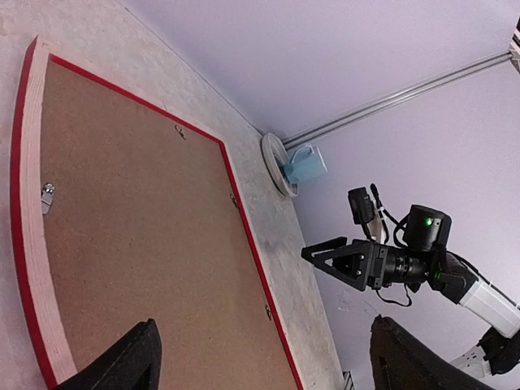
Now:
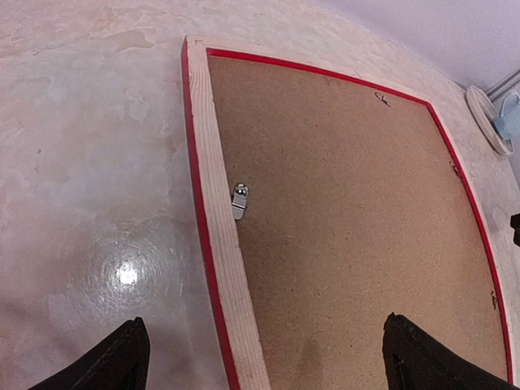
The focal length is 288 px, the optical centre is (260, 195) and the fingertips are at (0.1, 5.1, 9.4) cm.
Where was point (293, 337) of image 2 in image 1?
[87, 322]
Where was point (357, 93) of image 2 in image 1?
[159, 122]
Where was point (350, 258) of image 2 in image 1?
[133, 261]
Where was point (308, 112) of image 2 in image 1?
[114, 131]
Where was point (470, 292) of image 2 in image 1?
[244, 303]
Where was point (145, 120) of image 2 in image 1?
out of view
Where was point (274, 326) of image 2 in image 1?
[71, 310]
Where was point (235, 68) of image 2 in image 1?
[65, 78]
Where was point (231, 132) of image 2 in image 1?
[49, 137]
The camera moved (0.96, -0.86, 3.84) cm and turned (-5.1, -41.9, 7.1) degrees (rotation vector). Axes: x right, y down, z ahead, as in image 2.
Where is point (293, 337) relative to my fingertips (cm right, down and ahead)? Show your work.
In image 1: (87, 322)
Lens distortion: too large to triangulate
Depth ≈ 14.4 cm
Right of the camera ≈ 1.8 cm
Down from the camera ≈ 7.8 cm
From the fingertips = (right, down, depth) − fingertips = (1.8, 7.8, 14.4) − (0.1, 5.1, 9.4) = (1.7, 2.7, 5.0) cm
If I closed now, would that point be between the fingertips? no
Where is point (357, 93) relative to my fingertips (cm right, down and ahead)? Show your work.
In image 1: (159, 122)
Lens distortion: too large to triangulate
Depth ≈ 26.8 cm
Right of the camera ≈ 9.8 cm
Down from the camera ≈ -10.4 cm
From the fingertips = (right, down, depth) − fingertips = (9.8, -10.4, 26.8) − (0.1, 5.1, 9.4) = (9.7, -15.5, 17.4) cm
If I closed now, would that point be between the fingertips? no
